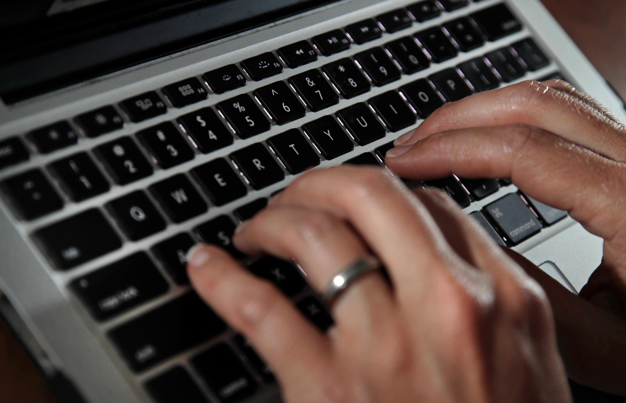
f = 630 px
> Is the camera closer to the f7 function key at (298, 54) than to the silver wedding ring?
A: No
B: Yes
A
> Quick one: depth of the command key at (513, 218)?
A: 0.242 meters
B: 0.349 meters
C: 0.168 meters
A
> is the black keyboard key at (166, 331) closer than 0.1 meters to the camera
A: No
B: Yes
A
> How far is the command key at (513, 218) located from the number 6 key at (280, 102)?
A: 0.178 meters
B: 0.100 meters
B
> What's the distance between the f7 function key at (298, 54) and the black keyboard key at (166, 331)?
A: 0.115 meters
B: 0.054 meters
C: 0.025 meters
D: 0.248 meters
A
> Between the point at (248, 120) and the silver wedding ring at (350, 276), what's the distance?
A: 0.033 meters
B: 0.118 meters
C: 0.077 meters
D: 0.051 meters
C
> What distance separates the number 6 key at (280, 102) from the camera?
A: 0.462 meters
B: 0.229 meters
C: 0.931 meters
B
